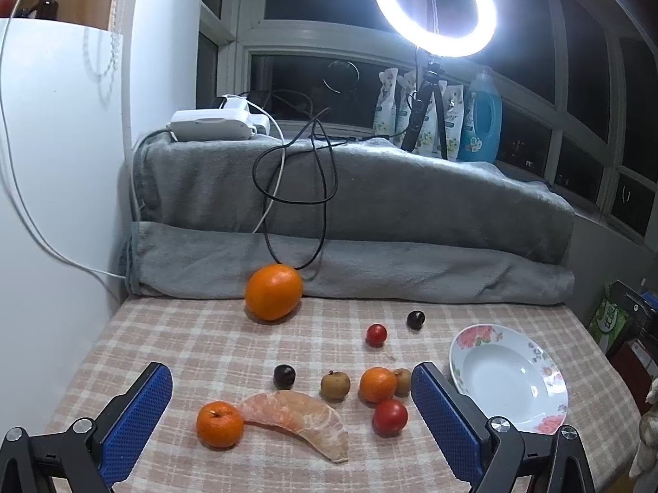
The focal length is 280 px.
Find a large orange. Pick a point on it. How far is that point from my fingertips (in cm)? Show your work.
Where the fingertips would meet: pixel (290, 354), depth ~ 13.1 cm
Large orange: pixel (274, 286), depth ~ 33.5 cm
Forward = object depth - fingertip depth = 33.5 - 13.1 = 20.4 cm
Right of the fingertips ~ -1.9 cm
Down from the fingertips ~ -2.8 cm
Total distance = sqrt(forward**2 + right**2 + down**2) = sqrt(20.4**2 + (-1.9)**2 + (-2.8)**2) = 20.7 cm
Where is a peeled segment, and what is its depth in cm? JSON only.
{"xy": [300, 414], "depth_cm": 22.5}
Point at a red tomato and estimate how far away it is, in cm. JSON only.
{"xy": [390, 414], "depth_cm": 21.9}
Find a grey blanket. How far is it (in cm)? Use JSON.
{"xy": [424, 229], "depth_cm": 40.1}
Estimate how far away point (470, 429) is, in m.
0.060
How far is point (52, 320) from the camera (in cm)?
22.8
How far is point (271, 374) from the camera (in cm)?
28.8
